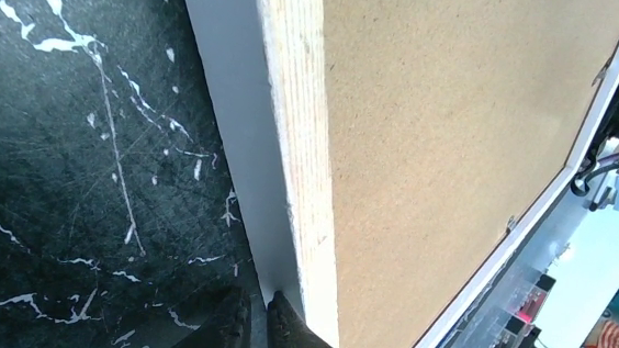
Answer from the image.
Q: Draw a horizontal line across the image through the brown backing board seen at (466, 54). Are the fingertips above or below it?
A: below
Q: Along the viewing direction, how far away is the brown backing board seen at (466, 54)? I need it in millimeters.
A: 164 mm
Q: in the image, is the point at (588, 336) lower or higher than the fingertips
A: lower
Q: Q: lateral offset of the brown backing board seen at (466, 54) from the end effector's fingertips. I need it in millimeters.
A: 74 mm right
